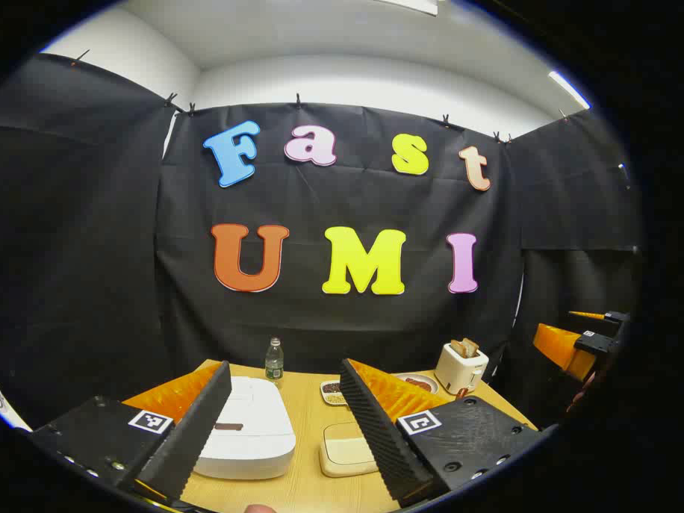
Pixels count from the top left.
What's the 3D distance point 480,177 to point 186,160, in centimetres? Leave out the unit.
137
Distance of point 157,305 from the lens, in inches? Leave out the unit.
29
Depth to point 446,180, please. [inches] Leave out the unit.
38
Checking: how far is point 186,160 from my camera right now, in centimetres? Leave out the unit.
82
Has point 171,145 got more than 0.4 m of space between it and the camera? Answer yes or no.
Yes.
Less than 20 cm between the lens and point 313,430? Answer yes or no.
No.
